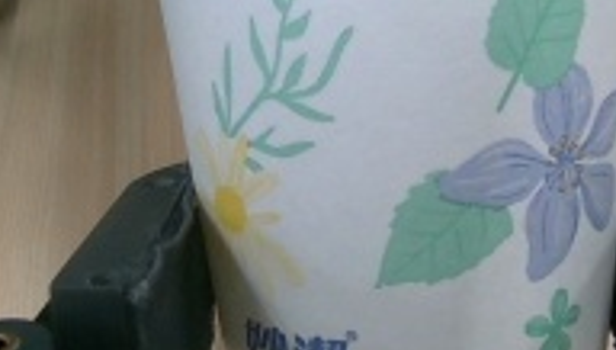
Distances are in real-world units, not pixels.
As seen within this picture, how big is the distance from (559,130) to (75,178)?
25.4cm

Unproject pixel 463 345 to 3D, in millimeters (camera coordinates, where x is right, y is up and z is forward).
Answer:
(18, -19, 77)

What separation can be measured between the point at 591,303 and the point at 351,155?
3.6cm

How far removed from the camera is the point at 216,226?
3.38 inches

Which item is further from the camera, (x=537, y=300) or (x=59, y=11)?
(x=59, y=11)

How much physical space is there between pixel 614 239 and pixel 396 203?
3.1 centimetres

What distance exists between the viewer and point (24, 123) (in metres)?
0.324

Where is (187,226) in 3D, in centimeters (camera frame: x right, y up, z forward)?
(-1.4, -0.6, 8.4)

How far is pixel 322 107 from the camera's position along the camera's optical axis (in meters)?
0.071

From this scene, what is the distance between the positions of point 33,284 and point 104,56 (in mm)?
127

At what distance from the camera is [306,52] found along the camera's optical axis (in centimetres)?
7.0

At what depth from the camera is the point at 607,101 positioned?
7.4 cm

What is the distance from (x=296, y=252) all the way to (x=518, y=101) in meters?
0.029

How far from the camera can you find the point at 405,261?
7.5 centimetres

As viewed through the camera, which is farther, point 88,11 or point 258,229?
point 88,11

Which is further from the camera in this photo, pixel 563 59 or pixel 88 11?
pixel 88 11

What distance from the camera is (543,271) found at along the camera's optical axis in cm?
7.6

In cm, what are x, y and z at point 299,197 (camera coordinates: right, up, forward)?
(-0.1, -0.2, 7.5)

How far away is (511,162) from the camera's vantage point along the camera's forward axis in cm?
7.1

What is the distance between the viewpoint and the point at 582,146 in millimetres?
73

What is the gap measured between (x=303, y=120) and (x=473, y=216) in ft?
0.067
